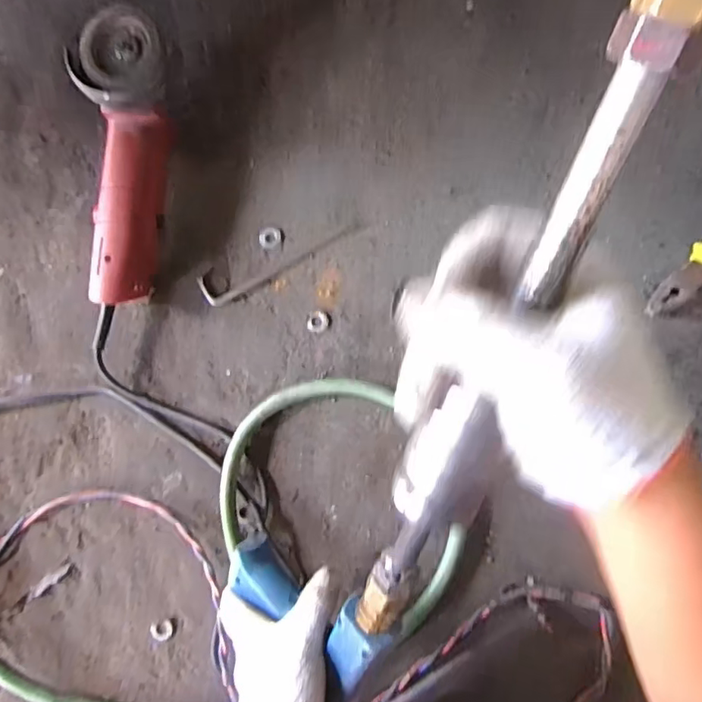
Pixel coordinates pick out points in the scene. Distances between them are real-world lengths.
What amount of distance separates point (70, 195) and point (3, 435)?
0.897ft

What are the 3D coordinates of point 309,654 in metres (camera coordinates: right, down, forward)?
(-0.029, 0.216, 0.392)

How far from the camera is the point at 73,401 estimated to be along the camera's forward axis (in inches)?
23.39

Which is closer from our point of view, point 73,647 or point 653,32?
point 653,32

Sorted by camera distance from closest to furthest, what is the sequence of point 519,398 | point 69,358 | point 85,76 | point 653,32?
1. point 653,32
2. point 519,398
3. point 85,76
4. point 69,358

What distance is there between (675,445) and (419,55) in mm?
536

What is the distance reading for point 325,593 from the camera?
0.419m

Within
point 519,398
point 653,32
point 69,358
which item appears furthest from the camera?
point 69,358

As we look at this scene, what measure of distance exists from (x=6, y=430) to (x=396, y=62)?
1.921 ft

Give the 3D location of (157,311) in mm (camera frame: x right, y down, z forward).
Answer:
(-209, -43, 597)

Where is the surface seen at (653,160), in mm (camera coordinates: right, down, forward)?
(315, -198, 574)

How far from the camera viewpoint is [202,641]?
56.3 cm

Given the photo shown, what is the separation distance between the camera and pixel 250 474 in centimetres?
57.4

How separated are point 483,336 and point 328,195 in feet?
1.404

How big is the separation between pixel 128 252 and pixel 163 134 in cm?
12.5

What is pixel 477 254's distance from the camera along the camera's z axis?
22.9 cm

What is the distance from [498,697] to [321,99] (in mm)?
643

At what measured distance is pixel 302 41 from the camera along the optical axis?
2.015 ft

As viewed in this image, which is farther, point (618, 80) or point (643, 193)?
point (643, 193)

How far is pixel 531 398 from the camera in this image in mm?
208

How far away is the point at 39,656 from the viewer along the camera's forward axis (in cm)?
58.7

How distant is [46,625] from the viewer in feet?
1.924
